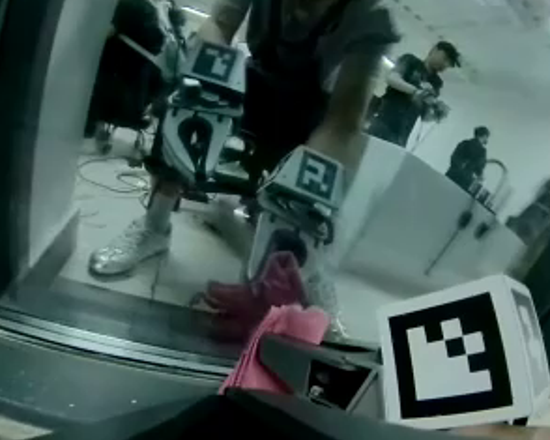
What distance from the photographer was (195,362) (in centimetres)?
26.4

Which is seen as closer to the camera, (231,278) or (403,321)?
(403,321)

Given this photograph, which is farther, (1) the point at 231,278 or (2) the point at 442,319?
(1) the point at 231,278

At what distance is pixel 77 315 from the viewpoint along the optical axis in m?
0.244

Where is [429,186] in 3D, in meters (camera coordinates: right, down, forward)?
(0.633, -0.146, 1.124)

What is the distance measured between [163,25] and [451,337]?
1.455 metres

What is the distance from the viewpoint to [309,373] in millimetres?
178

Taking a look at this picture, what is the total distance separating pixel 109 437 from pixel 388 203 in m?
1.172

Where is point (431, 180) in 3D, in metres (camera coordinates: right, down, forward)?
(0.637, -0.167, 1.115)

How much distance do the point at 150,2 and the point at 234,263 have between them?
3.899 feet

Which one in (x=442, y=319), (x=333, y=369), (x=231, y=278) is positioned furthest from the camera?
(x=231, y=278)

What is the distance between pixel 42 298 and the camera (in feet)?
0.776

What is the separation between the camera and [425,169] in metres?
1.086

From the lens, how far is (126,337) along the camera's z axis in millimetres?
248

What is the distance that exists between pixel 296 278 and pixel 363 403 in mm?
170

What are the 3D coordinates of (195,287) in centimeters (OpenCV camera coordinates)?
(-19.0, 16.2, 64.6)

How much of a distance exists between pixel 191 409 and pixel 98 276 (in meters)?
0.562

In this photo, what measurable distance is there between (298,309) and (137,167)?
3.939ft

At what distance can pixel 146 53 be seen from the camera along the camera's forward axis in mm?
1093

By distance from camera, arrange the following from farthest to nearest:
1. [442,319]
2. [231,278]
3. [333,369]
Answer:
[231,278] > [333,369] > [442,319]

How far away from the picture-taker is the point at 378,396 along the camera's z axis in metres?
0.130

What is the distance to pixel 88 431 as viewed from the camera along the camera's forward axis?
0.161 feet
